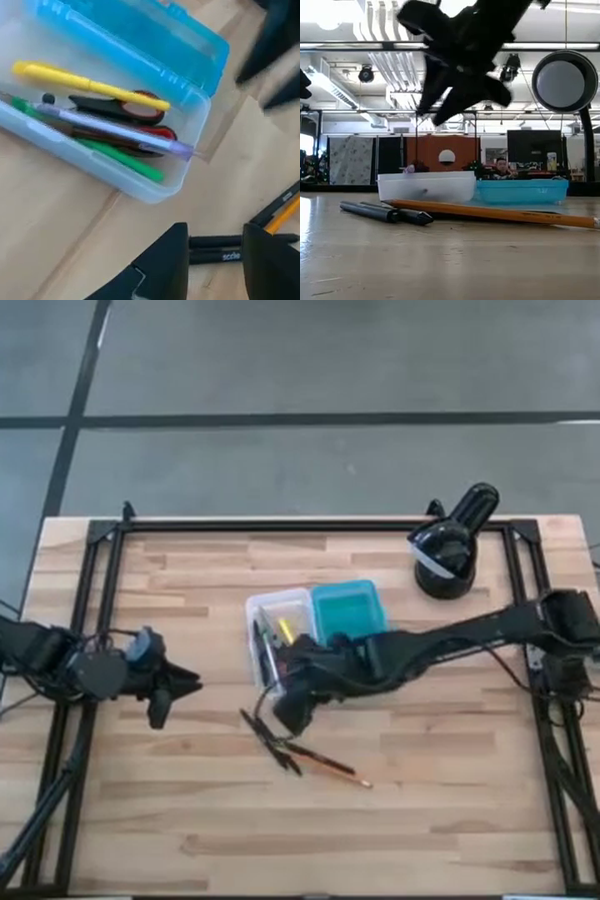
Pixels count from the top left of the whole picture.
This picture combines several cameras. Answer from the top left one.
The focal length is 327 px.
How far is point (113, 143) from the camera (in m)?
0.276
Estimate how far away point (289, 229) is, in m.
0.346
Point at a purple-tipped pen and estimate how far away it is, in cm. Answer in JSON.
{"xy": [125, 132], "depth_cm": 27.1}
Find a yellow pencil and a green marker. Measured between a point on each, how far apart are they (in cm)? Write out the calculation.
Yellow pencil: at (78, 87), depth ≈ 28.2 cm
Green marker: at (108, 152), depth ≈ 27.2 cm
Offset in the image plane ≈ 6.4 cm
Depth offset = 28.2 - 27.2 = 1.0 cm
Straight-line distance = √(offset in the image plane² + depth offset²) = √(6.4² + 1.0²) = 6.5 cm
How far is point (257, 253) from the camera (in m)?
0.087
